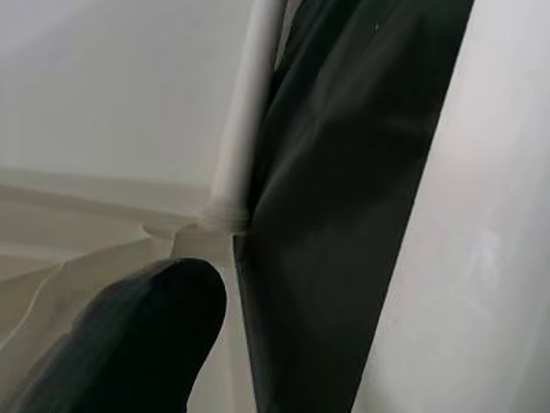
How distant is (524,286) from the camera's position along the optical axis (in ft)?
0.234

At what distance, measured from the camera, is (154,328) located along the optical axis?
0.076 meters

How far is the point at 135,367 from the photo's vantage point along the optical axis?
7.0 centimetres

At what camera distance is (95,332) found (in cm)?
7.3

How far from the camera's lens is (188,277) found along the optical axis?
0.090m

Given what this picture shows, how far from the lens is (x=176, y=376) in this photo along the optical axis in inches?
3.20

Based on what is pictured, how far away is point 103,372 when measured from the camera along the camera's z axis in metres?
0.065
